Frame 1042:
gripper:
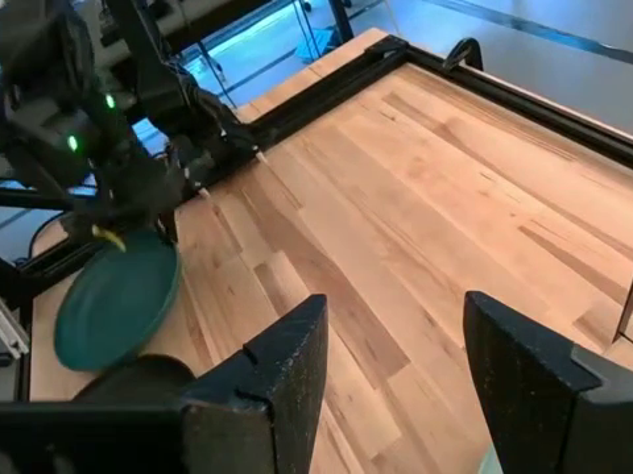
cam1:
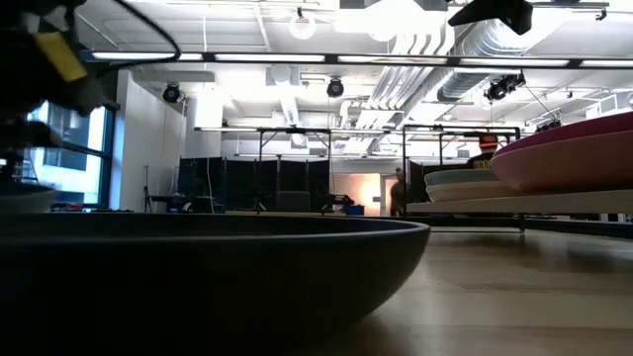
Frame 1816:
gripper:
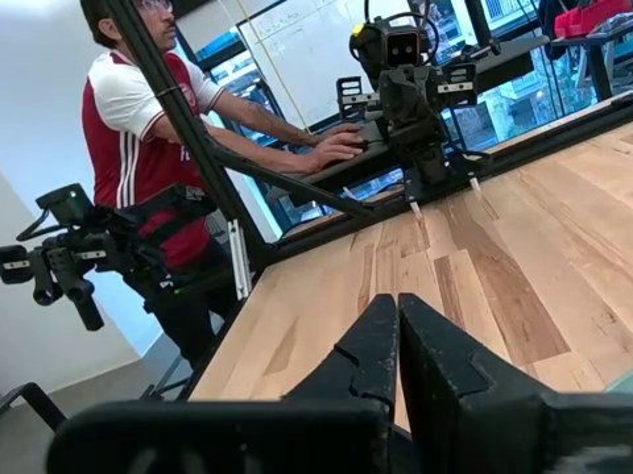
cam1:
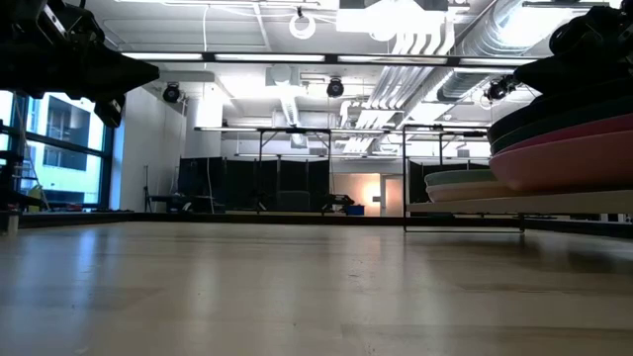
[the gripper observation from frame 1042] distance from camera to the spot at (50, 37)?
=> 41 cm.
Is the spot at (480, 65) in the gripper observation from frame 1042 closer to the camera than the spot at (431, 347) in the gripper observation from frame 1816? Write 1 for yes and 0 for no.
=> 0
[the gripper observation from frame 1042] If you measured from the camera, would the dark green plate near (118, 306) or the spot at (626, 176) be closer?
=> The spot at (626, 176).
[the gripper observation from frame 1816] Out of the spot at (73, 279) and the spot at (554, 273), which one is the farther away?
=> The spot at (73, 279).
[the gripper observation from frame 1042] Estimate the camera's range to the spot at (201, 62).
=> 312 cm.
